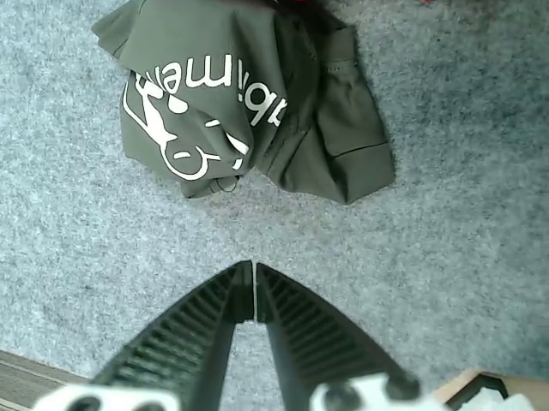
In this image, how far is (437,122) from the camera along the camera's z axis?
22.3 cm

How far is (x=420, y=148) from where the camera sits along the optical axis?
0.227 meters

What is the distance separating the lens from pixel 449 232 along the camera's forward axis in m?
0.231

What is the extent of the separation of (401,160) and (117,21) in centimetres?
18.9

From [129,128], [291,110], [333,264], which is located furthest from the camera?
[333,264]

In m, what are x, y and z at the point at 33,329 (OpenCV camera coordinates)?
(-0.195, 0.100, 0.316)

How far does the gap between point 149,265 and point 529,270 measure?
24.5 cm

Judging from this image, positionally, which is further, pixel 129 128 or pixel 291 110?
pixel 129 128

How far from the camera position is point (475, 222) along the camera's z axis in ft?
0.743

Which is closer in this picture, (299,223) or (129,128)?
(129,128)

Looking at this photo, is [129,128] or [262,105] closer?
[262,105]

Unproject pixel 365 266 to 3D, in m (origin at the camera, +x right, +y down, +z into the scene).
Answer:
(0.059, 0.038, 0.246)

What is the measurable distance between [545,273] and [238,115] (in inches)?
7.73

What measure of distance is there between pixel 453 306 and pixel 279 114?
15.8 cm

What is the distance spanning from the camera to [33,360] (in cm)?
32.1

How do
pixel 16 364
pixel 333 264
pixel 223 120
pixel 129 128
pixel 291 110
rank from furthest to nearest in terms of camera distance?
1. pixel 16 364
2. pixel 333 264
3. pixel 129 128
4. pixel 291 110
5. pixel 223 120

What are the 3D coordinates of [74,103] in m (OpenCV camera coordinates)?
(-0.141, -0.074, 0.276)

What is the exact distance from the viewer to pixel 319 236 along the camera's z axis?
250mm

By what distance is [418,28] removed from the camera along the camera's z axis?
217mm

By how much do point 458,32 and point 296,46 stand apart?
0.099m

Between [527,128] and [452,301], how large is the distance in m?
0.108

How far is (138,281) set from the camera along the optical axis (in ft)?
0.943

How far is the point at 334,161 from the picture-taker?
23.0 cm
